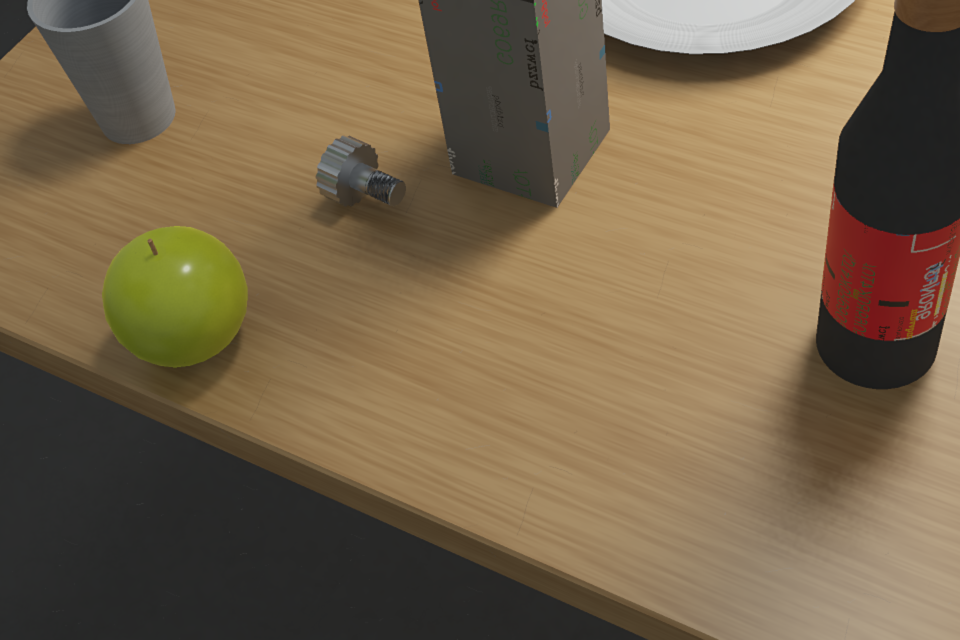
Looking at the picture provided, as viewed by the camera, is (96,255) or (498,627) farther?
(498,627)

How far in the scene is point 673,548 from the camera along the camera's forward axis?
25.10 inches

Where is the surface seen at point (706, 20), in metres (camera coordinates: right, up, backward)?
(0.142, 0.188, -0.858)

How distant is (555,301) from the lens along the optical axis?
0.738 m

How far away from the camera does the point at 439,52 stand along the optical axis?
2.391ft

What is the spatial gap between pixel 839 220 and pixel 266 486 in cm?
128.9

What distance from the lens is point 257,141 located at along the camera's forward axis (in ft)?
2.773

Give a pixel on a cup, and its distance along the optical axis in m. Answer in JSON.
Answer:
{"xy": [110, 62], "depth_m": 0.799}

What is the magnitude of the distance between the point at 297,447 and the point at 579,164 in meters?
0.233

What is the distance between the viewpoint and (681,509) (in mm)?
650

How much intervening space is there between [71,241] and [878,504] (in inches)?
18.90

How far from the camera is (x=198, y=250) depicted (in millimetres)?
704

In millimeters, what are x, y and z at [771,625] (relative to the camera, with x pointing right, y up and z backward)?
(130, -136, -608)

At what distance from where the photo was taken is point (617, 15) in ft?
2.818

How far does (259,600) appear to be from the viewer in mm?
1691

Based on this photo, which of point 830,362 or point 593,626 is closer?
point 830,362

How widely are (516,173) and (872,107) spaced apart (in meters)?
0.252

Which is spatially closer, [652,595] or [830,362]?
[652,595]
